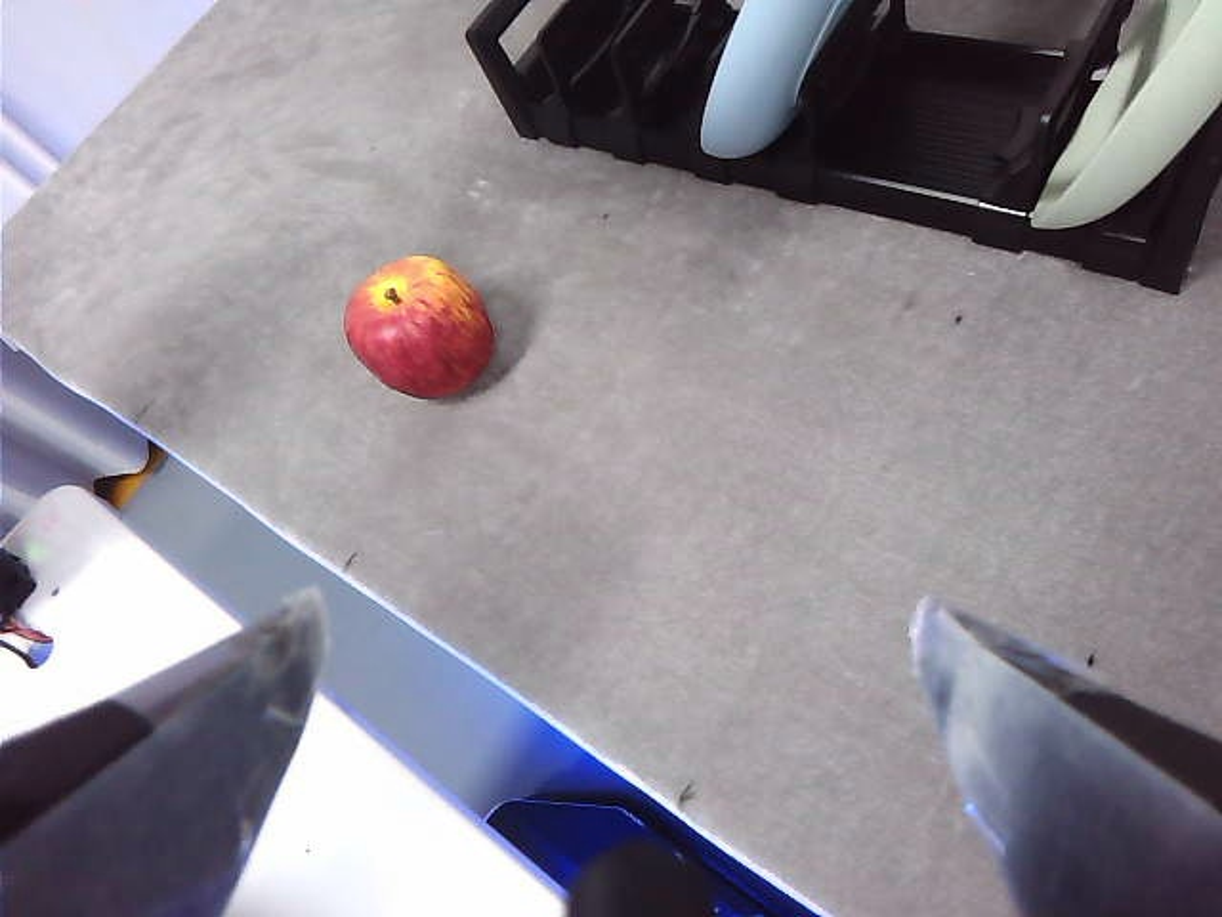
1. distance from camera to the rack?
46.0 centimetres
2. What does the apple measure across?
7.6 centimetres
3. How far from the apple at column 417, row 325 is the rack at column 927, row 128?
28.8 centimetres
